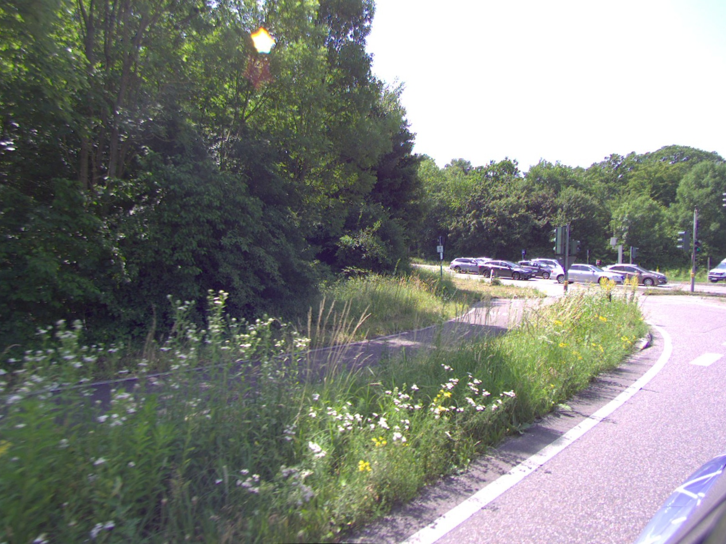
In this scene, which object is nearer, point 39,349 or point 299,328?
point 39,349

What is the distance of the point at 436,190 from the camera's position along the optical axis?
231 feet

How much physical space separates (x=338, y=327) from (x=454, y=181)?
6175 cm

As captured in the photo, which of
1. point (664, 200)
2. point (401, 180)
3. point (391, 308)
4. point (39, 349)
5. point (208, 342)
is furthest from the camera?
point (664, 200)

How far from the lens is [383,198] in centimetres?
2206

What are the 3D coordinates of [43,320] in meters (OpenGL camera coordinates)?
(-5.20, -0.77, -6.97)

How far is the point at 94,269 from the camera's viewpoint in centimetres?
739

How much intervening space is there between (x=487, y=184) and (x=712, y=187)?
86.6 ft

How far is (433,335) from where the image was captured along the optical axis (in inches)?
417

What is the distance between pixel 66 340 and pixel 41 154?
5.50 m

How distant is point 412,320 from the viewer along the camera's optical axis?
12.3 m

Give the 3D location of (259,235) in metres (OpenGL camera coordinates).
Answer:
(-2.47, 0.83, -10.53)

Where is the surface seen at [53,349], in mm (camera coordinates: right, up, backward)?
(-4935, -1199, -6839)

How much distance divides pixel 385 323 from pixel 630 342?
532 cm

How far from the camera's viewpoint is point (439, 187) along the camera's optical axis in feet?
232

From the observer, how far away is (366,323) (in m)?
11.5

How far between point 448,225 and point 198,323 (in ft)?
211

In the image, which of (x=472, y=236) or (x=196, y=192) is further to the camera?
(x=472, y=236)

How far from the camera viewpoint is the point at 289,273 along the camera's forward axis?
34.3 feet

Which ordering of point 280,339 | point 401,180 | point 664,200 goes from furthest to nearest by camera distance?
1. point 664,200
2. point 401,180
3. point 280,339

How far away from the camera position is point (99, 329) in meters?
7.60

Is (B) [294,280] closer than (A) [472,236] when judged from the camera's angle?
Yes

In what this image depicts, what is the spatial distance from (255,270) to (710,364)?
27.9ft
